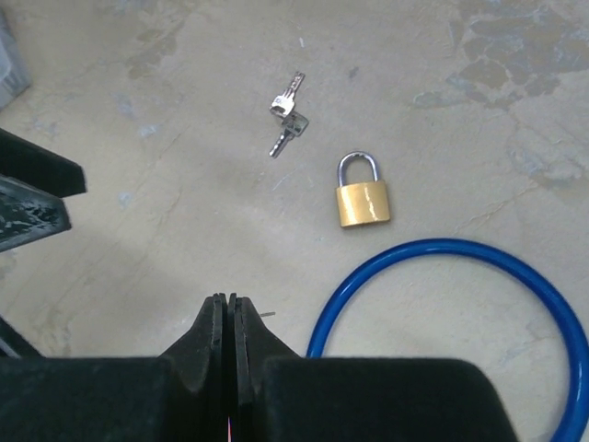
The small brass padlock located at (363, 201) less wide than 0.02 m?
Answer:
Nope
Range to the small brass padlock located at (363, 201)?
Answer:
297 mm
